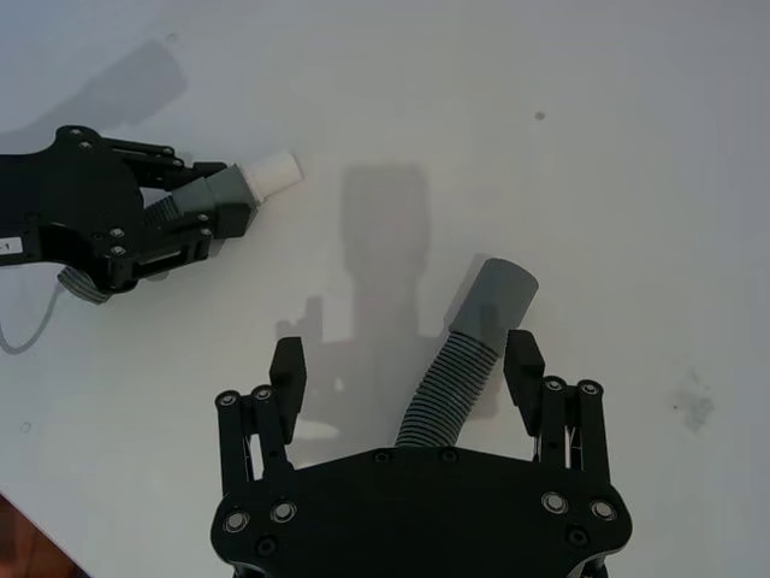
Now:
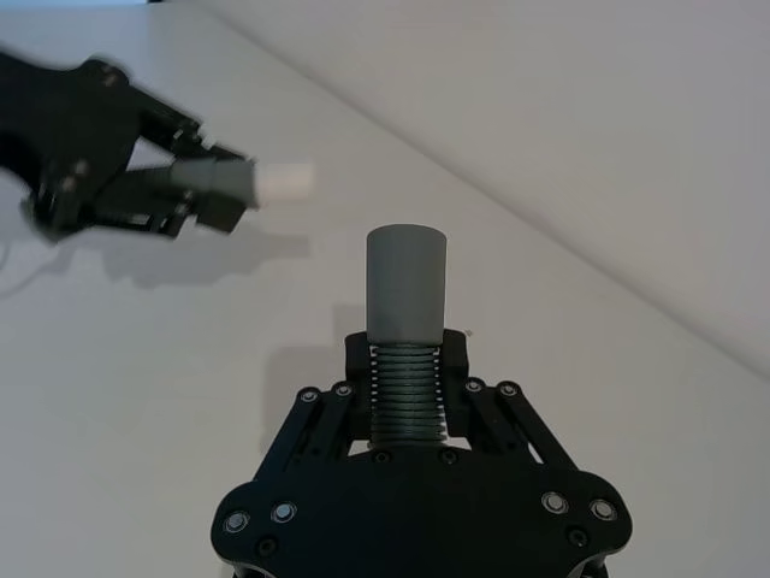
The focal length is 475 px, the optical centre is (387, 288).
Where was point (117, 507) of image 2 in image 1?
[206, 389]
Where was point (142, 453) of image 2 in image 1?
[212, 336]
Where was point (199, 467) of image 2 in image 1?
[270, 338]
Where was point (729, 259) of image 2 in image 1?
out of view
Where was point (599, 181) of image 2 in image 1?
out of view
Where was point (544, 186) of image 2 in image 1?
out of view
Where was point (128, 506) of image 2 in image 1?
[216, 386]
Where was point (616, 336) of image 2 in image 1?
[708, 96]
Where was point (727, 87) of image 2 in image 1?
out of view
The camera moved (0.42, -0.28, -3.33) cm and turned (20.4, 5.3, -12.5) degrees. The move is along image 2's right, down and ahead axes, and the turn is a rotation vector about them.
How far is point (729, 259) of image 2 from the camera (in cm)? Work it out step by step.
In image 1: out of view, so can't triangulate
Depth by eye ~ 35.3 cm
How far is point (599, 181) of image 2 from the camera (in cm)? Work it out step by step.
In image 1: out of view, so can't triangulate
Depth by eye ~ 38.4 cm
